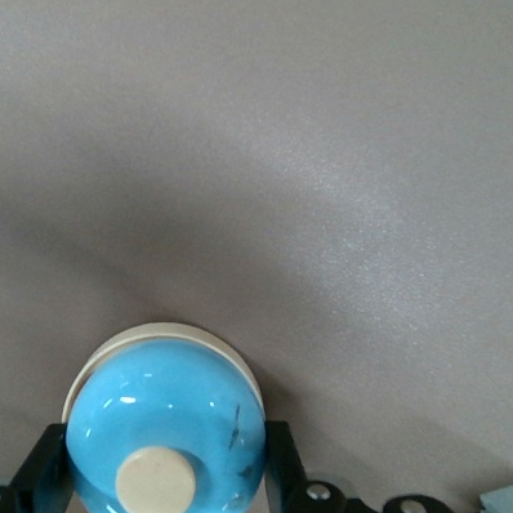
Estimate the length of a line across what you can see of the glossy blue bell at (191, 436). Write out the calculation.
True span ≈ 5.3 cm
Edges: (67, 436), (264, 436)
Span in pixels = 264 - 67 = 197 px
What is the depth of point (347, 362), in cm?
16.2
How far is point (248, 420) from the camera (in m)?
0.132
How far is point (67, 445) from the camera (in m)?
0.137
